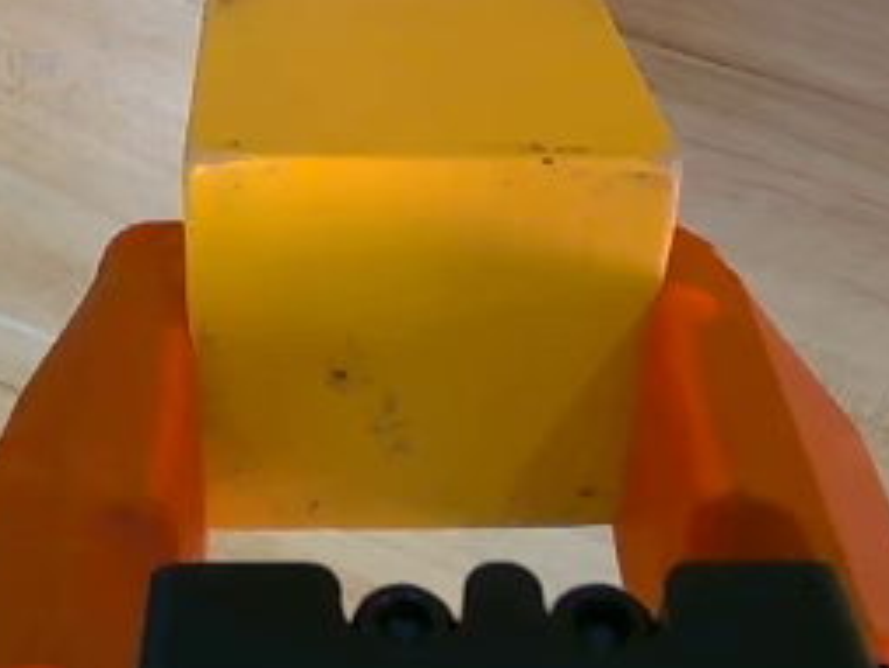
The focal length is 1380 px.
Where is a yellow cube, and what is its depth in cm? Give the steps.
Position in the image: (428, 169)
Edges: (190, 257), (666, 257)
Size in pixels = 666 − 190 = 476 px
Actual size ≈ 4.3 cm
Distance = focal length × actual size / size in pixels = 1380 × 4.3 / 476 = 12.5 cm
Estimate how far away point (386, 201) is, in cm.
12.1
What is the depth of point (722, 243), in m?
0.245
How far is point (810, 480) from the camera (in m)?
0.103
